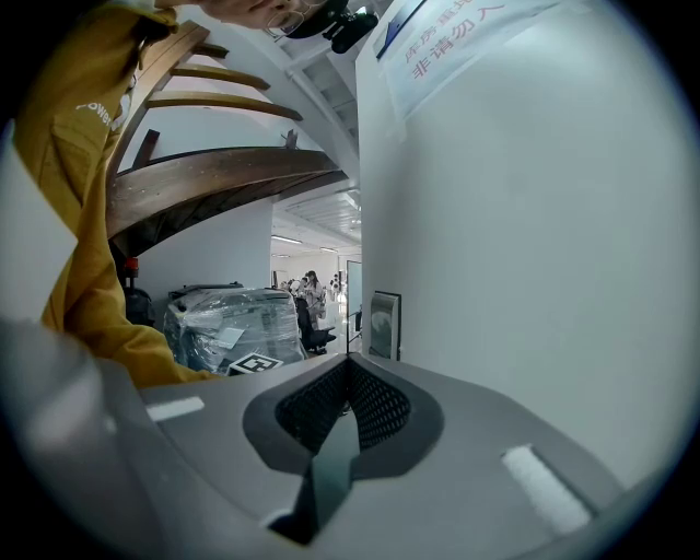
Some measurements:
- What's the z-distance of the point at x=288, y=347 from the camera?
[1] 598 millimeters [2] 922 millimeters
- [2] 922 millimeters
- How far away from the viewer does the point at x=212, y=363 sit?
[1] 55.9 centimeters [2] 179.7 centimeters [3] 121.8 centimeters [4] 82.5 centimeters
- [1] 55.9 centimeters
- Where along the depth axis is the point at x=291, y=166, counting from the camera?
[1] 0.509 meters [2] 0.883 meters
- [2] 0.883 meters
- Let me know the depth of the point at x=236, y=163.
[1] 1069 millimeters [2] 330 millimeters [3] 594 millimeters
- [3] 594 millimeters
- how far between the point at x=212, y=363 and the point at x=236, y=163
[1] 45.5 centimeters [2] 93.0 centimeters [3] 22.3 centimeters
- [2] 93.0 centimeters
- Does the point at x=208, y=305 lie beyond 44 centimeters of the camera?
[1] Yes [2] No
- [1] Yes
